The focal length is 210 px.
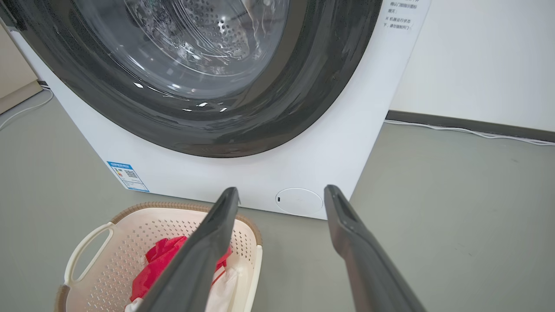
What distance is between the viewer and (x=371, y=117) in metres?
0.296

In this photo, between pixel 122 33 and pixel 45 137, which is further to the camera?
pixel 45 137

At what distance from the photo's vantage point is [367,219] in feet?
1.731

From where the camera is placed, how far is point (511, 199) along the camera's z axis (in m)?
0.550

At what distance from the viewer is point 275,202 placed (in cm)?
50.7

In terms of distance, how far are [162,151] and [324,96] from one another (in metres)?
0.353

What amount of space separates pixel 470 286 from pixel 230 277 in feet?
1.603

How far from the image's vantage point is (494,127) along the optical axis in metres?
0.745

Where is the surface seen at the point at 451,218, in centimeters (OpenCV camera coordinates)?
(44.2, 15.6, 52.3)

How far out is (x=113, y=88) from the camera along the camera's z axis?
1.093ft

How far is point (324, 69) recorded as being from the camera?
0.785 feet

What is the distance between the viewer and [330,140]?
0.339 m

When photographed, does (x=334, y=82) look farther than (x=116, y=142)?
No

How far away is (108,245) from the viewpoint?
37.3 cm

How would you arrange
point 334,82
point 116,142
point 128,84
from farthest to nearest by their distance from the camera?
point 116,142 → point 128,84 → point 334,82

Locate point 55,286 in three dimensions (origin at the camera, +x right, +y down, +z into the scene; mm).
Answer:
(-479, 282, 435)

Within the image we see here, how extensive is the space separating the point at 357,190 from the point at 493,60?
22.94 inches

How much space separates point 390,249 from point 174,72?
1.831 feet

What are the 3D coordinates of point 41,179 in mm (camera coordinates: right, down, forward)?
(-762, 75, 659)

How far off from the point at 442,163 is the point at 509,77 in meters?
0.354

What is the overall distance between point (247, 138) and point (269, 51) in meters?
0.134

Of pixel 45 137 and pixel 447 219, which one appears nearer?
pixel 447 219

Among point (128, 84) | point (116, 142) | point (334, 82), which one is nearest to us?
point (334, 82)
